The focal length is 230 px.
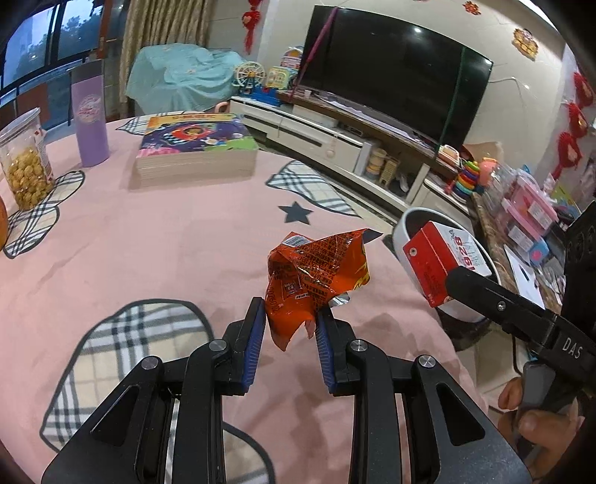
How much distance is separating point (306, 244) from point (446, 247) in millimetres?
86

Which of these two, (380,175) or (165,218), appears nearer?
(165,218)

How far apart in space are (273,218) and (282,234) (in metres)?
0.026

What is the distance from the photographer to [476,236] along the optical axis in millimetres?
557

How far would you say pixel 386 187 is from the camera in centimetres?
125.0

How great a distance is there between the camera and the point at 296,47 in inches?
51.98

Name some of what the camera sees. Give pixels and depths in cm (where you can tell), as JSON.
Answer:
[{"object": "purple tumbler", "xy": [89, 123]}, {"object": "popcorn jar", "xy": [24, 164]}, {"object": "crumpled orange snack wrapper", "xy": [317, 274], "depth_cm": 9.9}, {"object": "pink tablecloth", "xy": [149, 242], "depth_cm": 20.4}]

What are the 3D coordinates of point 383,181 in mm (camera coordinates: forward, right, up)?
(1261, 578, 380)

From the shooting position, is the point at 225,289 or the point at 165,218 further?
the point at 165,218

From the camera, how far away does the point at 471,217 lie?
0.652 meters

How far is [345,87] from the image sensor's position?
1.201 m

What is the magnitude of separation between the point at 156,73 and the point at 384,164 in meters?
1.900

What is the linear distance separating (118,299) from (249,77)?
6.209 feet

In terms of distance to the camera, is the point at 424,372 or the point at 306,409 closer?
the point at 424,372

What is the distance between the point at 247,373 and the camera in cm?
6.9

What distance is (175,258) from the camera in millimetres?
198

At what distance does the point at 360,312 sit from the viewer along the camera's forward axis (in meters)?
0.199

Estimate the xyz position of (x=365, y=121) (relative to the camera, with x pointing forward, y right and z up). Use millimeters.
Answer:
(1129, 452, 709)
